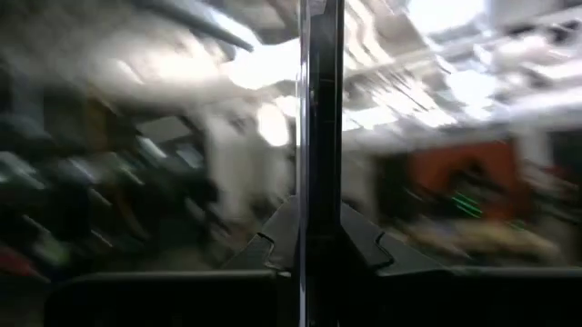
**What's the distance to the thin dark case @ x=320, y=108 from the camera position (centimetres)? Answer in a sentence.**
Seen from the camera, the thin dark case @ x=320, y=108 lies at a depth of 7.4 centimetres.

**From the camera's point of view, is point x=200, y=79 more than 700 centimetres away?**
No.

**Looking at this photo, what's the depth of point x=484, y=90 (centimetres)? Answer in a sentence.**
Measured from the camera, point x=484, y=90 is 293.4 centimetres away.

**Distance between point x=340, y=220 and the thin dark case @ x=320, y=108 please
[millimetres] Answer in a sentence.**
The 3D distance between point x=340, y=220 and the thin dark case @ x=320, y=108 comes to 32 millimetres.

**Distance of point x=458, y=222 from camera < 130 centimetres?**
No.

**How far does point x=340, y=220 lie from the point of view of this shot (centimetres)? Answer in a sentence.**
Point x=340, y=220 has a depth from the camera of 8.3 centimetres.

